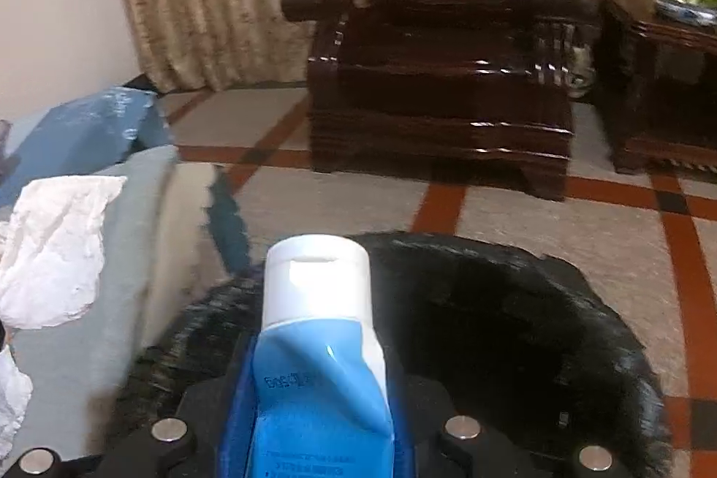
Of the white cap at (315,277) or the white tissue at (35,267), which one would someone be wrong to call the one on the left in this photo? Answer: The white cap
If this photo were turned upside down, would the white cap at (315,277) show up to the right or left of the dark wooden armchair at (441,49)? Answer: Right
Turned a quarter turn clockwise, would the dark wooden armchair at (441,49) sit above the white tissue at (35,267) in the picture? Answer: No
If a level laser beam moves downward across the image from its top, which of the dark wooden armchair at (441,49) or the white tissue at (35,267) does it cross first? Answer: The dark wooden armchair
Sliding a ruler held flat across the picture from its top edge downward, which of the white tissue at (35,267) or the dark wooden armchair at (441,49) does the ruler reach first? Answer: The dark wooden armchair
